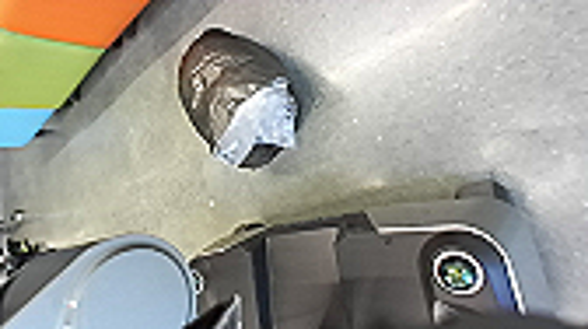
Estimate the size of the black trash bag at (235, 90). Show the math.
Actual span ≈ 35.1 cm
Edge pixels: (199, 36), (277, 153)
Span in the image = √((277 - 199)² + (153 - 36)²) = 141 px
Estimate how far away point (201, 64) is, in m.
0.759
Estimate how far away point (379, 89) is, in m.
0.711
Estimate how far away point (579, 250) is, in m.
0.525
